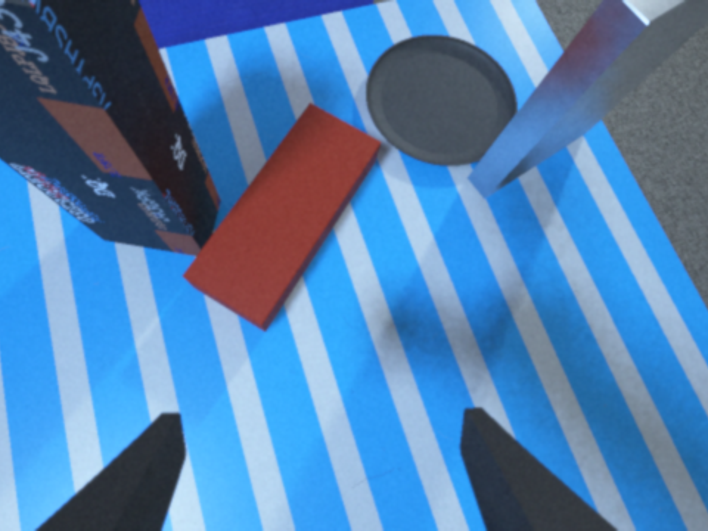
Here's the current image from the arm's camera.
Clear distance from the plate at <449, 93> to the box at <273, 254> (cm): 1.9 cm
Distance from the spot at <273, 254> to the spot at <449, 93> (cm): 22.2 cm
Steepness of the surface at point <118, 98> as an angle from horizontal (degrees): 90°
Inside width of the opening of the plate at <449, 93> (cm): 12.9 cm
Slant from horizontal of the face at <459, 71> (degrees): 0°
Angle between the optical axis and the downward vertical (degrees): 18°
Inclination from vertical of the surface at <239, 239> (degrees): 90°
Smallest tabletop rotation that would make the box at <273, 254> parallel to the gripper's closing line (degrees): 58°
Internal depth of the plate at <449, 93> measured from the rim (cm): 0.7 cm
